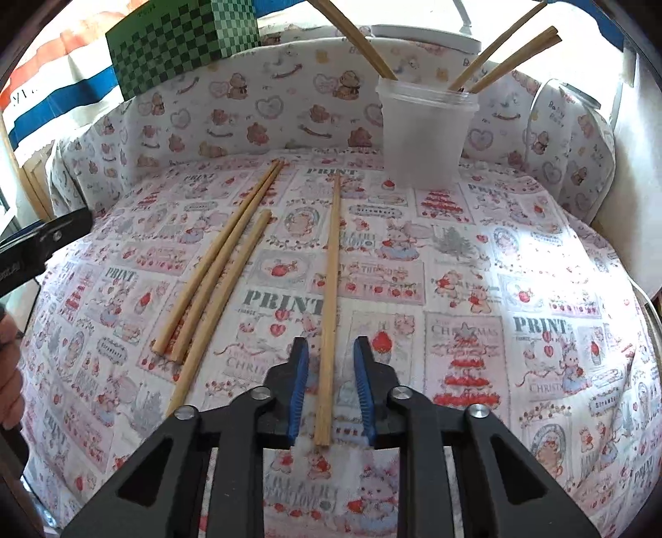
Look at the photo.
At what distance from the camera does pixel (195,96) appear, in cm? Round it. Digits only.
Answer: 23
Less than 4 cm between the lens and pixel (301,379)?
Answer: No
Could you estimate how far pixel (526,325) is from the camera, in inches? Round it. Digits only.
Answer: 5
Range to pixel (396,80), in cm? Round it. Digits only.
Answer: 15
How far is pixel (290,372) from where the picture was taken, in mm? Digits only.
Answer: 90
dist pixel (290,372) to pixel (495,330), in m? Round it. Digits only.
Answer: 0.12
